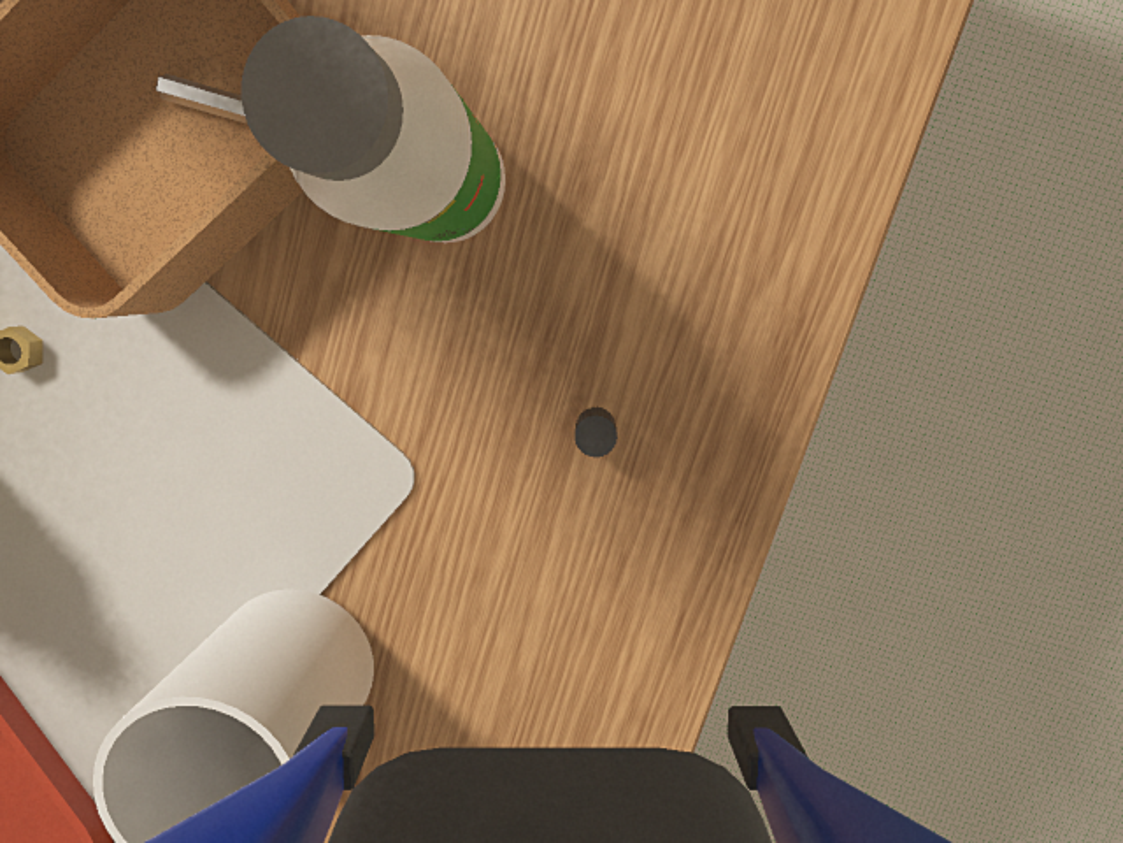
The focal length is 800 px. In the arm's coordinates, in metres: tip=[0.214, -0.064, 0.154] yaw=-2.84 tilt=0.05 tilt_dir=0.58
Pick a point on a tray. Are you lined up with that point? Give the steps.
Tray: pixel (128, 148)
Spot straight below the gripper: (573, 485)
Offset right in the picture ≈ -0.167 m
Offset up in the picture ≈ 0.127 m
Picture right, in the arm's axes = (cos(yaw), sin(yaw)) = (cos(-2.84), sin(-2.84)) = (-0.955, -0.297)
Picture up, in the arm's axes = (-sin(yaw), cos(yaw)) = (0.297, -0.955)
Move = offset right · picture right + offset up · picture up = -0.167 · (-0.955, -0.297) + 0.127 · (0.297, -0.955) = (0.197, -0.072) m
Target = tip + move = (0.214, -0.064) + (0.197, -0.072) = (0.411, -0.136) m
Length of the move = √(0.197² + (-0.072)²) = 0.210 m
Lined up (within 0.02 m)? 0.210 ≥ 0.02, so no
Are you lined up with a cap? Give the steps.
Cap: pixel (595, 432)
Spot straight below the gripper: (573, 485)
Offset right in the picture ≈ 0.008 m
Offset up in the picture ≈ 0.026 m
Picture right, in the arm's axes = (cos(yaw), sin(yaw)) = (cos(-2.84), sin(-2.84)) = (-0.955, -0.297)
Picture up, in the arm's axes = (-sin(yaw), cos(yaw)) = (0.297, -0.955)
Move = offset right · picture right + offset up · picture up = 0.008 · (-0.955, -0.297) + 0.026 · (0.297, -0.955) = (0.000, -0.027) m
Target = tip + move = (0.214, -0.064) + (0.000, -0.027) = (0.214, -0.091) m
Length of the move = √(0.000² + (-0.027)²) = 0.027 m
Lined up (within 0.02 m)? 0.027 ≥ 0.02, so no
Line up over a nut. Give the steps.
Nut: pixel (27, 345)
Spot straight below the gripper: (573, 485)
Offset right in the picture ≈ -0.210 m
Offset up in the picture ≈ 0.054 m
Picture right, in the arm's axes = (cos(yaw), sin(yaw)) = (cos(-2.84), sin(-2.84)) = (-0.955, -0.297)
Picture up, in the arm's axes = (-sin(yaw), cos(yaw)) = (0.297, -0.955)
Move = offset right · picture right + offset up · picture up = -0.210 · (-0.955, -0.297) + 0.054 · (0.297, -0.955) = (0.217, 0.011) m
Target = tip + move = (0.214, -0.064) + (0.217, 0.011) = (0.431, -0.053) m
Length of the move = √(0.217² + 0.011²) = 0.217 m
Already lined up (within 0.02 m)? 0.217 ≥ 0.02, so no
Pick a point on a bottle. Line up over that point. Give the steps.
Bottle: pixel (371, 130)
Spot straight below the gripper: (573, 485)
Offset right in the picture ≈ -0.039 m
Offset up in the picture ≈ 0.111 m
Picture right, in the arm's axes = (cos(yaw), sin(yaw)) = (cos(-2.84), sin(-2.84)) = (-0.955, -0.297)
Picture up, in the arm's axes = (-sin(yaw), cos(yaw)) = (0.297, -0.955)
Move = offset right · picture right + offset up · picture up = -0.039 · (-0.955, -0.297) + 0.111 · (0.297, -0.955) = (0.070, -0.094) m
Target = tip + move = (0.214, -0.064) + (0.070, -0.094) = (0.284, -0.158) m
Length of the move = √(0.070² + (-0.094)²) = 0.117 m
Already lined up (within 0.02 m)? 0.117 ≥ 0.02, so no
